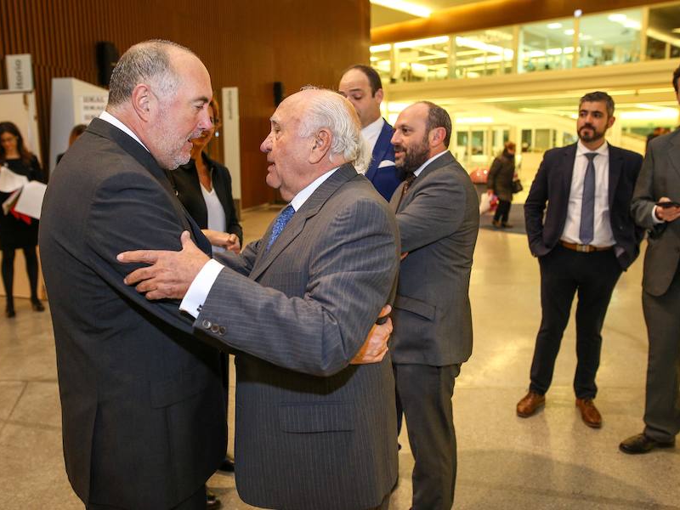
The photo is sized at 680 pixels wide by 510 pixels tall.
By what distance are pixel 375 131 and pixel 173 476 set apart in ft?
6.61

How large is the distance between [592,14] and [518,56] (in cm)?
247

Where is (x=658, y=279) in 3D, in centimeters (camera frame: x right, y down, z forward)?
(165, 13, 286)

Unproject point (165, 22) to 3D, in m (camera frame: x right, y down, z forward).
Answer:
(-3.21, -4.28, 10.44)

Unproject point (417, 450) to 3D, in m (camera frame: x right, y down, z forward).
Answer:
(0.31, 0.79, 2.25)

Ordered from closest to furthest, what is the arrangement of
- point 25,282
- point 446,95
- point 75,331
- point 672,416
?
point 75,331, point 672,416, point 25,282, point 446,95

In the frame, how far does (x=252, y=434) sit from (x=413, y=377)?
102 centimetres

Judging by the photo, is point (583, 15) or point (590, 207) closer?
point (590, 207)

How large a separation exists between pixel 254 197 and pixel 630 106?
15588 mm

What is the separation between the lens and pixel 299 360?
1122mm

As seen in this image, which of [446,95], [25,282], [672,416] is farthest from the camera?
[446,95]

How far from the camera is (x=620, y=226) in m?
3.27

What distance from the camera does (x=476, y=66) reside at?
19804 millimetres

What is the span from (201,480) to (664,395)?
2580 millimetres

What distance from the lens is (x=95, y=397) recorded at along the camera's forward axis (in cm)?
132

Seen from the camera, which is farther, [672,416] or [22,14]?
[22,14]

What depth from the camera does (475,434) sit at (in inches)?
126

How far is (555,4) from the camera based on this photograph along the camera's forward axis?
18.4m

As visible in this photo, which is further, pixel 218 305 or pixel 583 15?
pixel 583 15

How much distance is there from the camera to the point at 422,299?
2.21 metres

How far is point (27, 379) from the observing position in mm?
4039

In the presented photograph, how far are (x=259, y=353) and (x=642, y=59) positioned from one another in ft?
60.7

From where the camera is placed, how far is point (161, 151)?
1.40 meters
